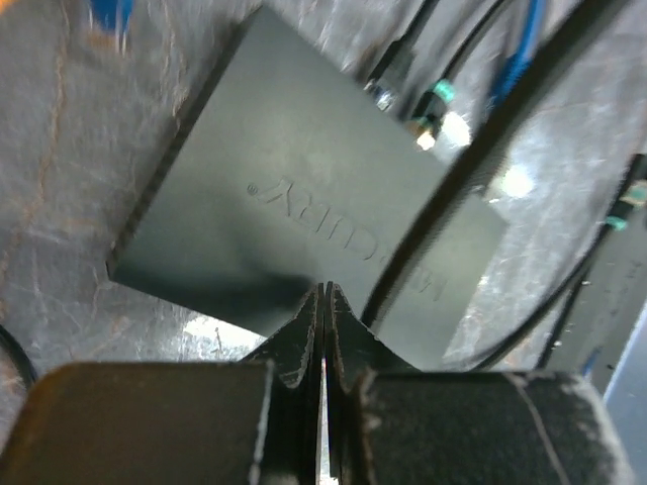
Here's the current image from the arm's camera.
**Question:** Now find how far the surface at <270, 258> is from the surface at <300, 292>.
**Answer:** 2.0 centimeters

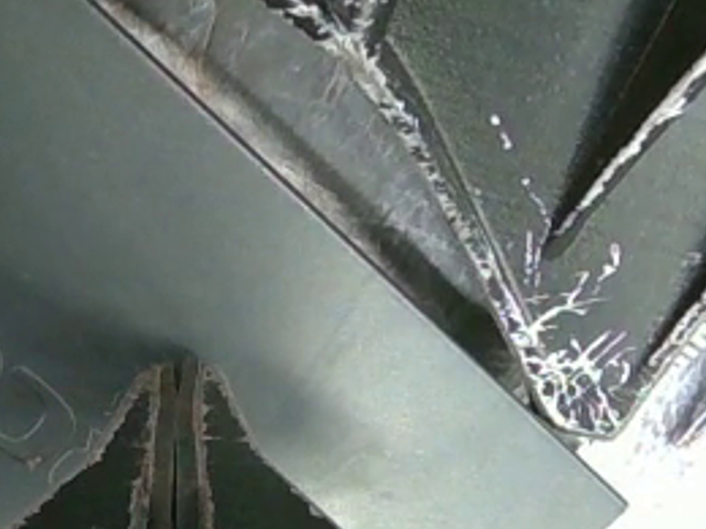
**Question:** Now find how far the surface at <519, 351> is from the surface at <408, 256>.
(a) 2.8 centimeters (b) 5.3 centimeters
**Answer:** (a)

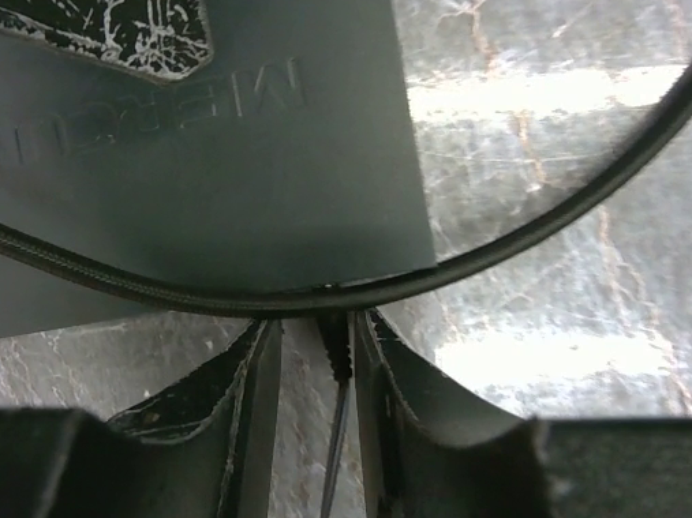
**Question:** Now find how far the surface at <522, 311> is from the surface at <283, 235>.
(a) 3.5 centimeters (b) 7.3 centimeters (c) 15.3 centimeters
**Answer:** (b)

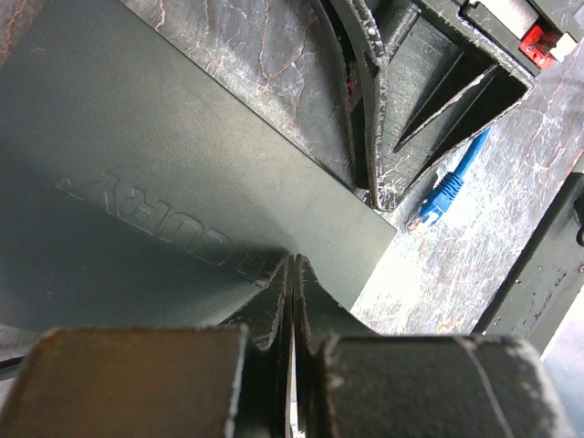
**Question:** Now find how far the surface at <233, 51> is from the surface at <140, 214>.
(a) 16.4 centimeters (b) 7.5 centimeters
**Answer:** (b)

